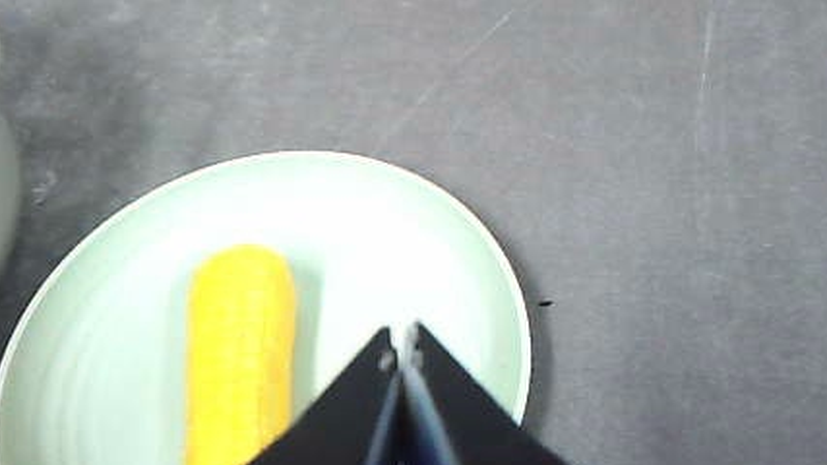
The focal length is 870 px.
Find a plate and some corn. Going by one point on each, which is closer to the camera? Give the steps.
Plate: pixel (380, 248), depth: about 37.6 cm
Corn: pixel (243, 299), depth: about 32.5 cm
Comparison: 32.5 < 37.6
Closer to the camera: corn
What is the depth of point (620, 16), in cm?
47.0
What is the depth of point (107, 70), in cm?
48.4
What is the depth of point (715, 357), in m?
0.336
